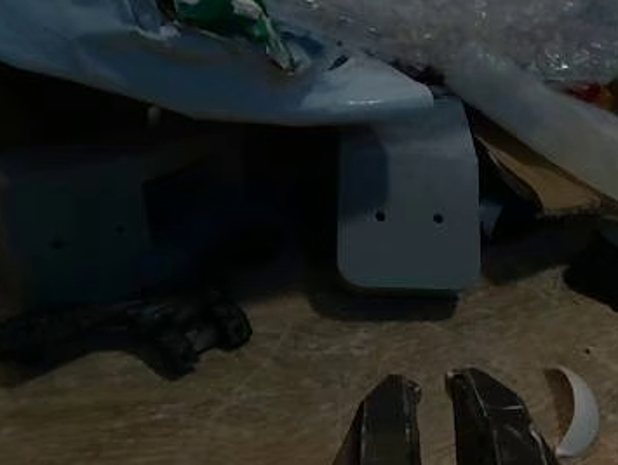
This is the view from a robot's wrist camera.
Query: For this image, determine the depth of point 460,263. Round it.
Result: About 9 inches.
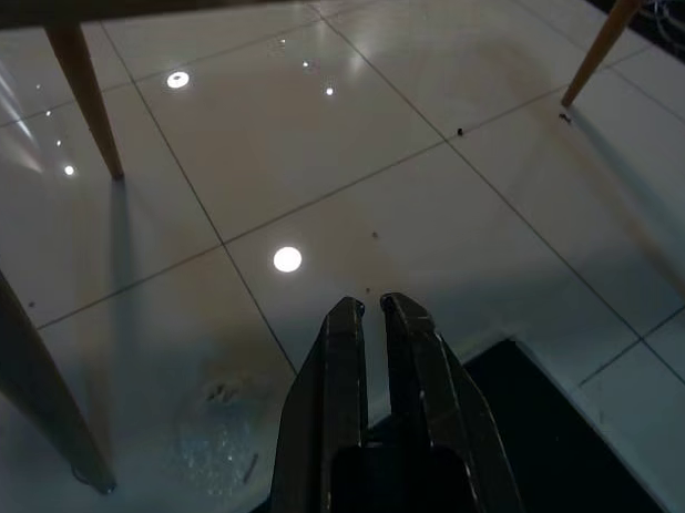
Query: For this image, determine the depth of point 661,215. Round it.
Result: About 38 inches.
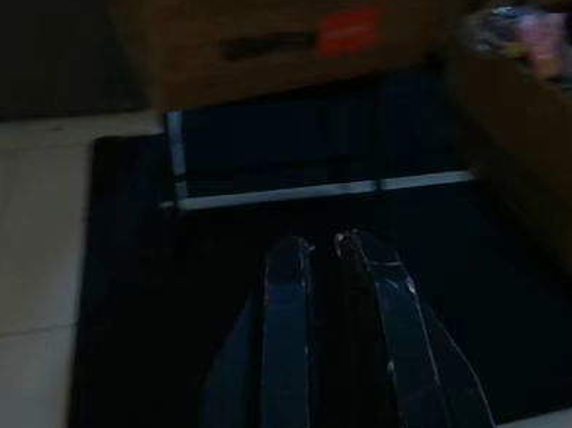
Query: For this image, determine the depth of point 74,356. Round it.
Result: About 40 inches.
